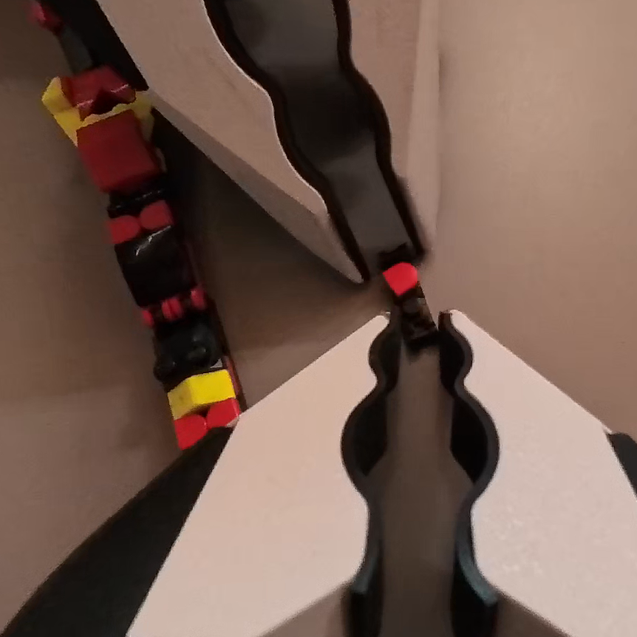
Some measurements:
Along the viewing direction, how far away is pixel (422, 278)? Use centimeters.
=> It's about 16.0 centimeters away.
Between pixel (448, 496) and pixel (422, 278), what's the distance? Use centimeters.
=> Best guess: 5.8 centimeters.
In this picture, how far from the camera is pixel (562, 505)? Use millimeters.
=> It's roughly 74 millimeters from the lens.
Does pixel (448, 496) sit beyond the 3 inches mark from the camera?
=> yes
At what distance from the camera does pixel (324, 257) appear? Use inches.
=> It's about 6.2 inches away.
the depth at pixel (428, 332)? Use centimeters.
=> Roughly 15.1 centimeters.
